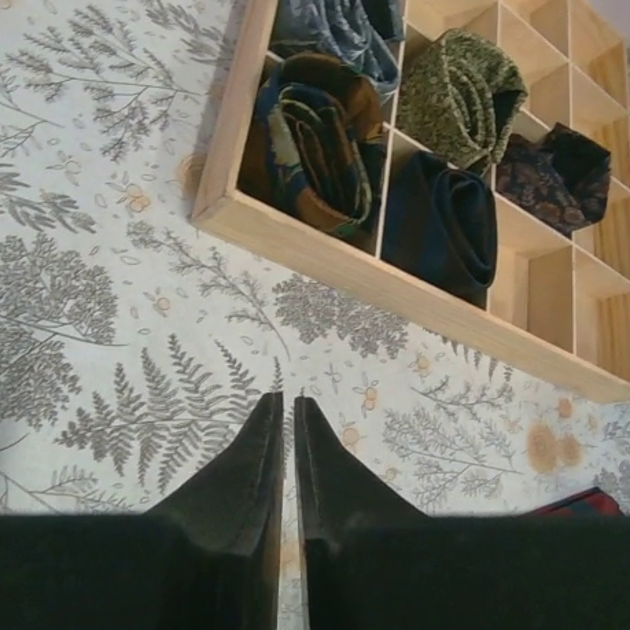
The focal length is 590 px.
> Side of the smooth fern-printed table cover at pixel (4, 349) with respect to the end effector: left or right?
left
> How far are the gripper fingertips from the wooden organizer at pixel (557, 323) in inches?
about 17.0 in
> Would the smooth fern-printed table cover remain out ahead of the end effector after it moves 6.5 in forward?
no
